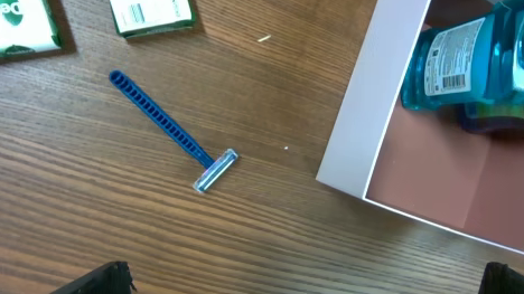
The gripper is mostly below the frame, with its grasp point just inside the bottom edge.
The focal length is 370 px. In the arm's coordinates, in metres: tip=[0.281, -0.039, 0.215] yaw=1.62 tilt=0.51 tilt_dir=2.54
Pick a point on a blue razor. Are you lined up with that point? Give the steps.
Blue razor: pixel (215, 167)
Where the gripper would land: (220, 178)
Offset right in the image ≈ -0.004 m
Offset up in the image ≈ 0.010 m
Image right, in the arm's axes = (cos(yaw), sin(yaw)) = (cos(1.62), sin(1.62)) = (-0.049, 0.999)
Image up, in the arm's axes = (-sin(yaw), cos(yaw)) = (-0.999, -0.049)
Move = offset right * image right + offset up * image up = -0.004 * (-0.049, 0.999) + 0.010 * (-0.999, -0.049) = (-0.010, -0.004) m
Goal = tip + move = (0.281, -0.039) + (-0.010, -0.004) = (0.271, -0.043) m
Distance to move = sqrt((-0.010)^2 + (-0.004)^2) = 0.011 m
Lined up (within 0.02 m)? 0.011 < 0.02, so yes
